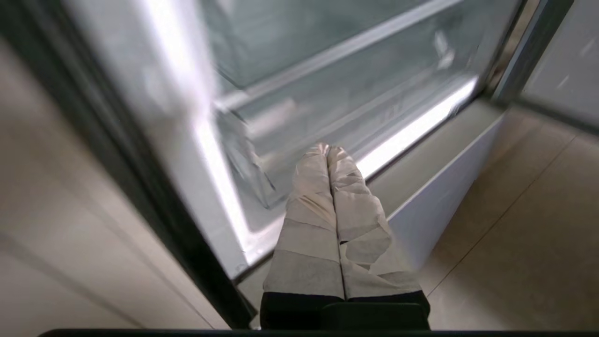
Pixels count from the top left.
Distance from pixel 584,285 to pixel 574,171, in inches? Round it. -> 23
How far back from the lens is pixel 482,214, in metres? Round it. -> 1.30
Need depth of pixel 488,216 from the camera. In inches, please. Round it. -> 51
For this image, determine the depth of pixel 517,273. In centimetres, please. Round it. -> 112
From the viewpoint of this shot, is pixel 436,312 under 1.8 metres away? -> Yes
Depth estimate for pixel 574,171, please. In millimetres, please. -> 1411
